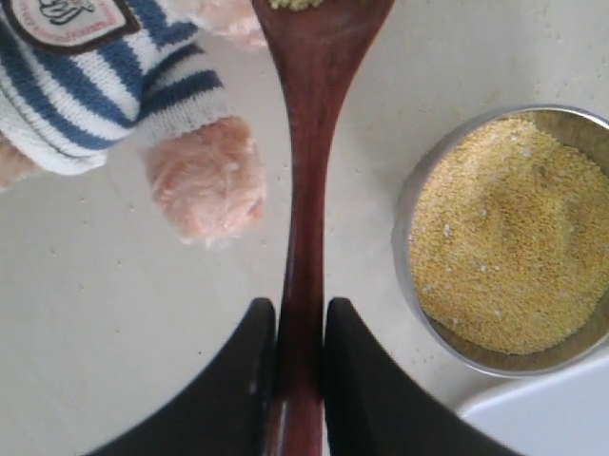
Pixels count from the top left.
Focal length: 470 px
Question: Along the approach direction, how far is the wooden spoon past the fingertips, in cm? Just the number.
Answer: 1.6

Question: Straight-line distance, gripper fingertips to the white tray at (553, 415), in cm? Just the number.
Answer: 29.5

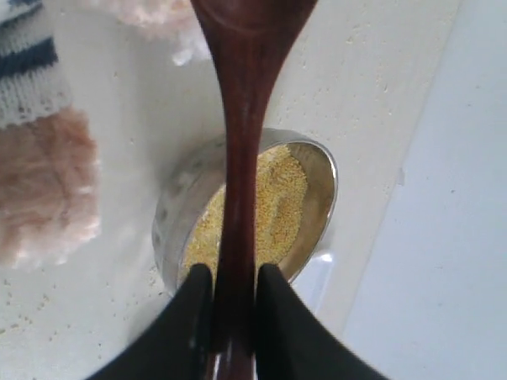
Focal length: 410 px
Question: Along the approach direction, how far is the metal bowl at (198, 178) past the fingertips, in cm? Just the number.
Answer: 11.2

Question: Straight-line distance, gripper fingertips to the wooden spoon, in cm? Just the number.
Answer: 7.2

